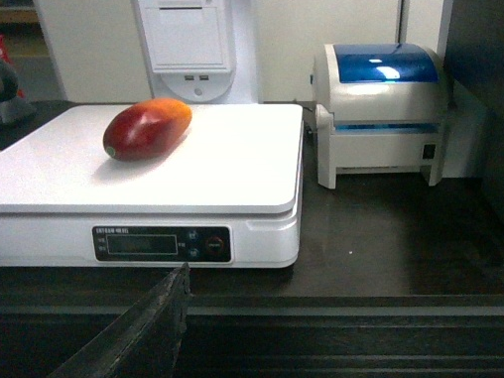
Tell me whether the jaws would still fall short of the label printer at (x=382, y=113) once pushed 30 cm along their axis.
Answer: yes
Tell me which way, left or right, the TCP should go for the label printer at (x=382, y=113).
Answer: right
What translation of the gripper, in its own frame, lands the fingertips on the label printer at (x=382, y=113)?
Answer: 7.5 cm right / 10.3 cm down / 41.1 cm forward
